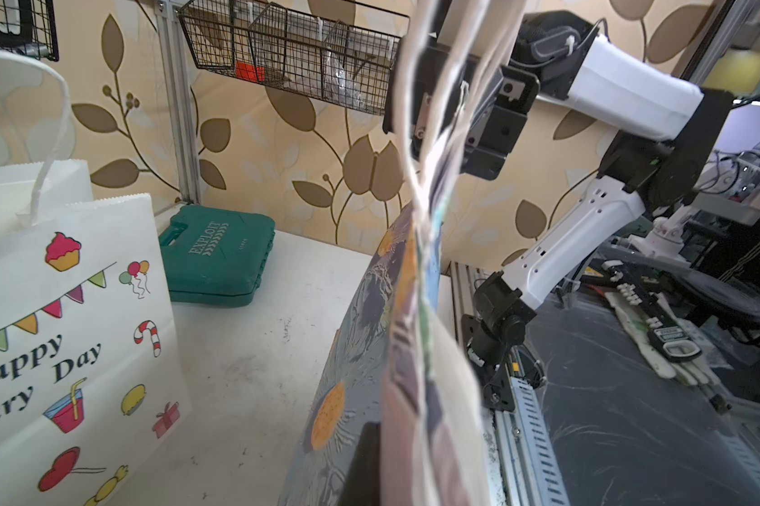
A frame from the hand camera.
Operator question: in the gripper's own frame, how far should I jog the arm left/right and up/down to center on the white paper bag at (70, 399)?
23.9 cm to the left, 10.1 cm down

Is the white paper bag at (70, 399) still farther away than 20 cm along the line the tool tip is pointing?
nope

